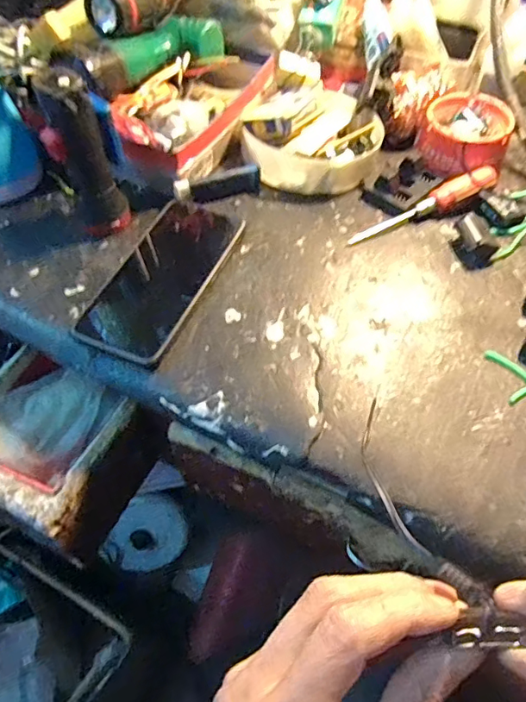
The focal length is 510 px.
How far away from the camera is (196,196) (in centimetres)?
46.2

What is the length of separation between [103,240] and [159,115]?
0.121 meters

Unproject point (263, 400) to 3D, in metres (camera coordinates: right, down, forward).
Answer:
(0.000, 0.035, 0.354)

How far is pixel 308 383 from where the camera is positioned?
0.360m

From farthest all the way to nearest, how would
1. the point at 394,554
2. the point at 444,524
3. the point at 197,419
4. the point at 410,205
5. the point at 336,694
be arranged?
the point at 410,205, the point at 394,554, the point at 197,419, the point at 444,524, the point at 336,694

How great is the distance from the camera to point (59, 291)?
415mm

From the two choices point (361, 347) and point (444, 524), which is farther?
point (361, 347)

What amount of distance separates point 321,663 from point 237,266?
308 mm

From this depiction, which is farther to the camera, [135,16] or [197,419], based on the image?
[135,16]

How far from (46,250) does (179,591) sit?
776 mm

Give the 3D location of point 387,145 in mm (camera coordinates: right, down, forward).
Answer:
(128, -211, 519)

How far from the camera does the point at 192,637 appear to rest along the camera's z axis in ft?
2.536

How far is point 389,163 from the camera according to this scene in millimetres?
495

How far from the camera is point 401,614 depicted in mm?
192

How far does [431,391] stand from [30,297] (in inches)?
12.65

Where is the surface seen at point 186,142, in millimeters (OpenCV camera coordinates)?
(-68, -185, 450)

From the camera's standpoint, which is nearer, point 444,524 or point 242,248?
point 444,524

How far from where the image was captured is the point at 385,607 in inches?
7.60

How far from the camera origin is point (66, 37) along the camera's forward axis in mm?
395

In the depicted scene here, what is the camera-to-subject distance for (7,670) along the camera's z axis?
757mm

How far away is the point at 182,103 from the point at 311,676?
0.436 m

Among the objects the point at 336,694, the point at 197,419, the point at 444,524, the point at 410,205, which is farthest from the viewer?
the point at 410,205

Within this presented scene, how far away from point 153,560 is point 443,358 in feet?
2.147
